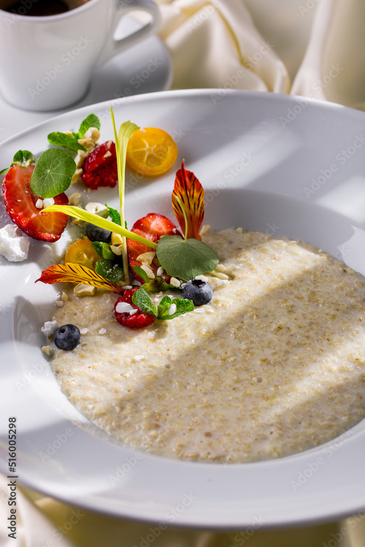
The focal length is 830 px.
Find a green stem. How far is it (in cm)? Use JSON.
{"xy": [121, 199], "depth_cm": 39.5}
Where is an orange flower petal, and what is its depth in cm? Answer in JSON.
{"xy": [77, 277], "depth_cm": 38.4}
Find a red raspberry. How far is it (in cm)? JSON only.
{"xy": [100, 167], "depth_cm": 42.3}
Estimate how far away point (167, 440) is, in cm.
33.6
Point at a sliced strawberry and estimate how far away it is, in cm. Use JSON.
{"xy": [150, 233], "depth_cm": 41.0}
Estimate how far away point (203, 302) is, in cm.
39.2
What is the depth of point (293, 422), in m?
0.341
